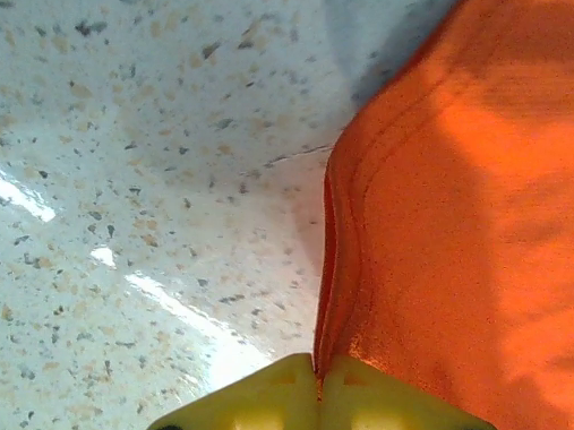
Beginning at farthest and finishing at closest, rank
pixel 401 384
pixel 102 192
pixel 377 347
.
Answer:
pixel 377 347 → pixel 102 192 → pixel 401 384

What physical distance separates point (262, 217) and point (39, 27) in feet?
0.222

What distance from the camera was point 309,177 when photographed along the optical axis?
0.122 metres

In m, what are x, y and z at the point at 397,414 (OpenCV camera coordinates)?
(0.018, 0.032, 0.068)

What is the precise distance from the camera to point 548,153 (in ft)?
0.425

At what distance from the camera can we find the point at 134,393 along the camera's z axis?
0.446 feet

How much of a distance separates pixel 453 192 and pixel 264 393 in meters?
0.085

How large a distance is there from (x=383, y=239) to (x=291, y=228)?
0.028m

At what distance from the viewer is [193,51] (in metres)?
0.106

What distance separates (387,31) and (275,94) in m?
0.033

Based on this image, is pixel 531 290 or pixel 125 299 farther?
pixel 531 290

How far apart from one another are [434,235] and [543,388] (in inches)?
3.28

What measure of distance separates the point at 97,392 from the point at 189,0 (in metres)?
0.112

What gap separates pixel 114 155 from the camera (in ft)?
0.365

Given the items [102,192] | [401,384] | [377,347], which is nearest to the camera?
[401,384]

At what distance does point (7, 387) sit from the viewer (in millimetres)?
128

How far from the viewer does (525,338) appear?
0.496 ft

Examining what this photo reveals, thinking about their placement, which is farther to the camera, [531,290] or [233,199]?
[531,290]

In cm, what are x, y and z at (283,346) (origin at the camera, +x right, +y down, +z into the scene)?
(-0.1, 4.2, 14.0)

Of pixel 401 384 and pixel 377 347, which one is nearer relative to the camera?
pixel 401 384

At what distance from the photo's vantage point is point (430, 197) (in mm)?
128

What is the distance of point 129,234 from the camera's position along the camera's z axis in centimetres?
11.9

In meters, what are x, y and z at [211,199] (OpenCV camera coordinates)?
(-0.020, -0.004, 0.119)
